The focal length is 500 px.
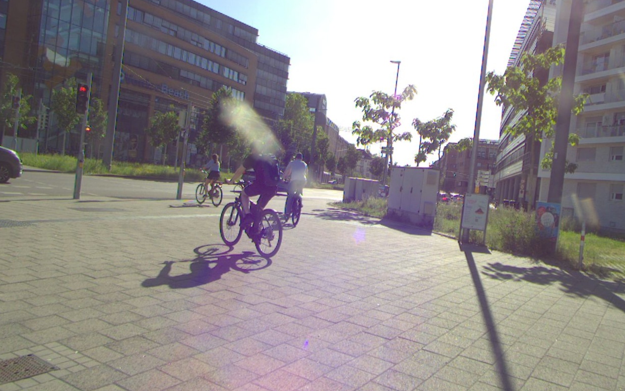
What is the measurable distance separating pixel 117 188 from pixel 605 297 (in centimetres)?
1930

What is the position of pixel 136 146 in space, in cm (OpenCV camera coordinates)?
(-2632, -721, 7824)

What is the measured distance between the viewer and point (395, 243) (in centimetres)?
1116

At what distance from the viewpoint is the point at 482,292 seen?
664 centimetres

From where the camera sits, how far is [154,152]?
81.0 m

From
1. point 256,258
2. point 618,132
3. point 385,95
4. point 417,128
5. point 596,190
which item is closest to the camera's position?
point 256,258

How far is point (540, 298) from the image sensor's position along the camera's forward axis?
6.53 metres

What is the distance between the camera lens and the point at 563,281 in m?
8.12

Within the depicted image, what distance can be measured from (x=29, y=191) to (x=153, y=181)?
12863mm

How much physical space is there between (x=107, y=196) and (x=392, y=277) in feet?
44.2

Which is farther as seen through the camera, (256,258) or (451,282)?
(256,258)

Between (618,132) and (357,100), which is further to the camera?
(618,132)

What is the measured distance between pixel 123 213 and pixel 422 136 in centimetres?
2277

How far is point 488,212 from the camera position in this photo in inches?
492

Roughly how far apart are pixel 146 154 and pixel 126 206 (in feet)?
225

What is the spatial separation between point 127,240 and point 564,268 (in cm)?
823

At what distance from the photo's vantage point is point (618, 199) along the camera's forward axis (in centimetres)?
3924

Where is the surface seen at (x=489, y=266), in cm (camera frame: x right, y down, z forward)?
(330, 127, 900)

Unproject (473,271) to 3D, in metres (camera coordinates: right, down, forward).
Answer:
(2.80, 1.26, 8.40)

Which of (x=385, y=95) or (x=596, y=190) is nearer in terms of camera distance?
(x=385, y=95)

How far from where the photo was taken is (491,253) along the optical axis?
36.3 ft

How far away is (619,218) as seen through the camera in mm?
38464

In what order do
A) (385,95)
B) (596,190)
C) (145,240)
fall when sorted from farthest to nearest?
(596,190) > (385,95) > (145,240)
